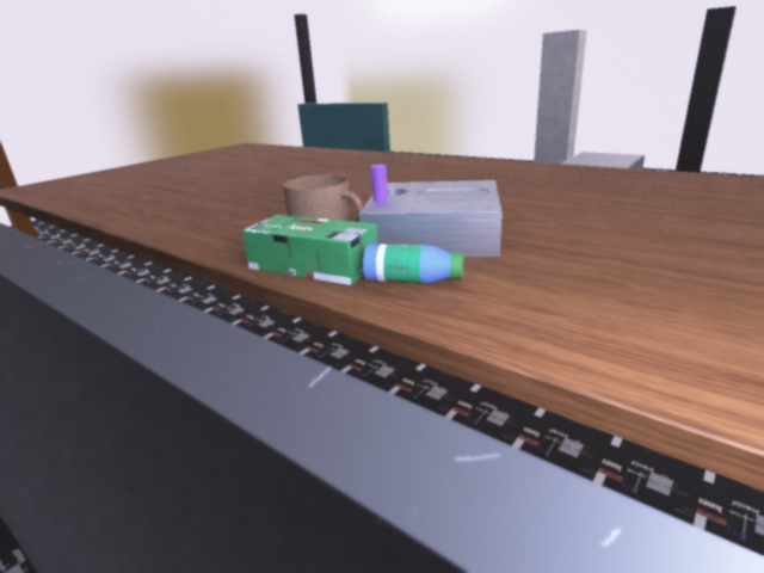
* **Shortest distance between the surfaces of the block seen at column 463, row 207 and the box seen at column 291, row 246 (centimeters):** 1.5 cm
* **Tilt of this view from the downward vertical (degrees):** 65°
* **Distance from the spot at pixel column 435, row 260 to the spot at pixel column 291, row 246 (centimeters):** 17.6 cm
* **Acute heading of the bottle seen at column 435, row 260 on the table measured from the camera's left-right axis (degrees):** 14°
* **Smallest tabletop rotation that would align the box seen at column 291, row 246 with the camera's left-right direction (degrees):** 27°
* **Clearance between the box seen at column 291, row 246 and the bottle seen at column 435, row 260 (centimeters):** 0.8 cm
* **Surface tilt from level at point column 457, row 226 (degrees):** 90°
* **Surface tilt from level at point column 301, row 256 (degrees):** 90°
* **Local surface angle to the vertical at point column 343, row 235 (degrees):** 89°
